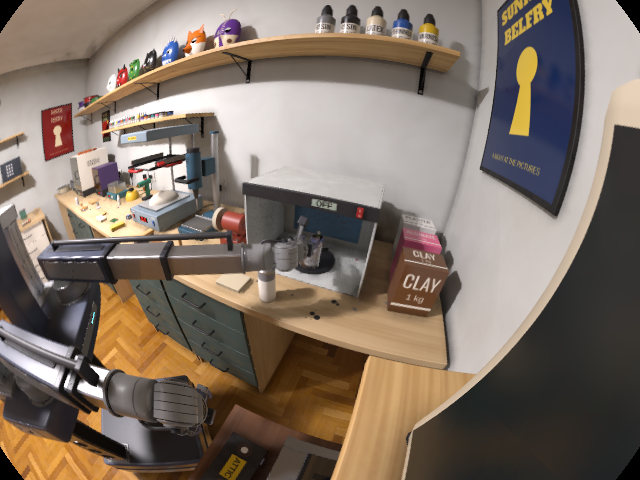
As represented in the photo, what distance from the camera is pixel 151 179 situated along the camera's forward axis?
1.321 meters

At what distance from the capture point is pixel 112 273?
408mm

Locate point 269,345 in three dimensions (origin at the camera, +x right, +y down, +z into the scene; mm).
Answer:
(-262, 547, 1086)

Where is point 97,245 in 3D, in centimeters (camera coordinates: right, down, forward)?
(-58.6, 1.4, 40.2)

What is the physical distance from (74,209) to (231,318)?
1783 mm

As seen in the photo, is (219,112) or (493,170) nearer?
(493,170)

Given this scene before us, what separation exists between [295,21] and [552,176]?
45.63 inches

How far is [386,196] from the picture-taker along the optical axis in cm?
100.5

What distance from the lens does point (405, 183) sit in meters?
0.950

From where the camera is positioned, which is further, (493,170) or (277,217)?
(277,217)

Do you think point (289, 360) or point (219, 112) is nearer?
point (219, 112)

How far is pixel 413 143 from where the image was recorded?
0.861 m

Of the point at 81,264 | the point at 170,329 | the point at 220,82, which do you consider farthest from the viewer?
the point at 170,329

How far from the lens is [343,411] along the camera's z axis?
107.5 centimetres

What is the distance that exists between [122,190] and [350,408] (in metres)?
2.213

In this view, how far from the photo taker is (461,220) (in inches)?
30.58

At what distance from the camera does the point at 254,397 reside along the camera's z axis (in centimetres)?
109.4

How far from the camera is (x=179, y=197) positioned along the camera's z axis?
1107mm

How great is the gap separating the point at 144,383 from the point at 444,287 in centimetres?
94.3

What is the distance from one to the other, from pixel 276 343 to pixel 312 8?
5.733 ft

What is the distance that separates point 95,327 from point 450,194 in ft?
4.657

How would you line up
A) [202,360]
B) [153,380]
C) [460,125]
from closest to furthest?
[153,380]
[460,125]
[202,360]

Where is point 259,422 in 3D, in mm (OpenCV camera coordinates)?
(-165, 497, 472)
